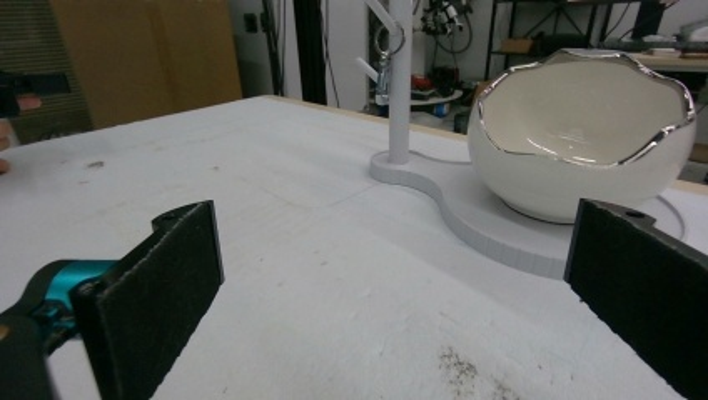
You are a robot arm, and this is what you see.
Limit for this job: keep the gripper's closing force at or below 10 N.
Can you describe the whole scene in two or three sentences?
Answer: Two black gripper fingers reach over a white tabletop with some scuffs and dark specks. A cream bowl with a wavy, shiny silver rim sits on the base of a white stand, which has a metal ring and keys hanging from its upright. Behind the table is a cluttered room with shelving and a large brown panel.
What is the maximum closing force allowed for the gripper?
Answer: 10 N
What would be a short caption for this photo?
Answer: Gripper facing a bowl and white stand
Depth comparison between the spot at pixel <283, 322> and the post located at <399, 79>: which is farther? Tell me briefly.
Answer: I'd go with the post located at <399, 79>.
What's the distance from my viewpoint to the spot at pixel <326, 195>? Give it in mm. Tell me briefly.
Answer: It's roughly 336 mm from the lens.
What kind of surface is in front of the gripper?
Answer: It is a white tabletop with some marks and dark specks on it.
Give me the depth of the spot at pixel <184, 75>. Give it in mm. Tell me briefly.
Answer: 1931 mm.
